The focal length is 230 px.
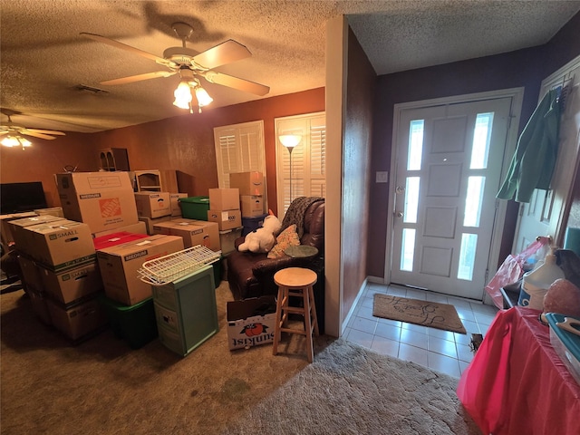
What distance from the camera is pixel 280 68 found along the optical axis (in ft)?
7.46

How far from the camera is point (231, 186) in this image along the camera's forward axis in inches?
133

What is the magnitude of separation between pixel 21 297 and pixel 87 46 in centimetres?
296

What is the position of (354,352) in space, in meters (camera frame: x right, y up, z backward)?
(0.51, -1.07, -1.80)

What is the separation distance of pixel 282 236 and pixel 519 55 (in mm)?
2684

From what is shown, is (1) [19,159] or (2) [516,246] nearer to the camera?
(2) [516,246]

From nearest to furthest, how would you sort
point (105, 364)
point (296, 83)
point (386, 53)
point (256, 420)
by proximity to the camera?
point (256, 420)
point (105, 364)
point (386, 53)
point (296, 83)

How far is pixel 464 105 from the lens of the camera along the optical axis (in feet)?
7.28

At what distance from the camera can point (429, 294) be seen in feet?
8.50

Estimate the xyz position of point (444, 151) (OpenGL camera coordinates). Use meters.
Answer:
(1.60, 0.68, -2.36)

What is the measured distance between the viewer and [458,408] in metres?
1.36

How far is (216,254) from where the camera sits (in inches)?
77.2

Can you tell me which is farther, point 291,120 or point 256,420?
point 291,120

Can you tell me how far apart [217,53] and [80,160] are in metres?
5.81

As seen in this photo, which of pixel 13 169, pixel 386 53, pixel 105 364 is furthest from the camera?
pixel 13 169

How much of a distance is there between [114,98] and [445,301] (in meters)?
4.74

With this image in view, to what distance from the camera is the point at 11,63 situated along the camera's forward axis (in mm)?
2037

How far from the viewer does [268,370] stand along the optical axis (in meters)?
1.64

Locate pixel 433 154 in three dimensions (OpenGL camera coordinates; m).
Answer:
(1.52, 0.67, -2.40)

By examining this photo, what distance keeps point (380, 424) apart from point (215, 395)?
101 centimetres

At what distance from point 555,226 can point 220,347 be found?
8.26 ft

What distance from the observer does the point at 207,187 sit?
3.96 m

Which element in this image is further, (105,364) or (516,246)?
(516,246)
